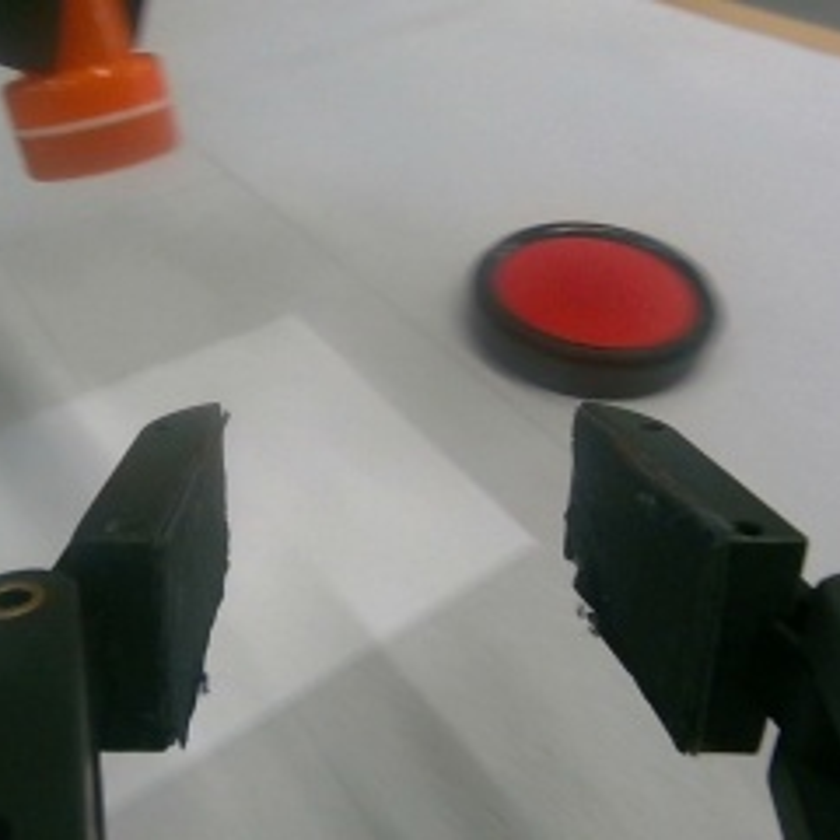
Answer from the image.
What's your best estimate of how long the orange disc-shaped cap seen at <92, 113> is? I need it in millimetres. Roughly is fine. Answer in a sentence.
That's around 24 mm.
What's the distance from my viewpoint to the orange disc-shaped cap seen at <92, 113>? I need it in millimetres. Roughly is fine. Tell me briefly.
Around 115 mm.
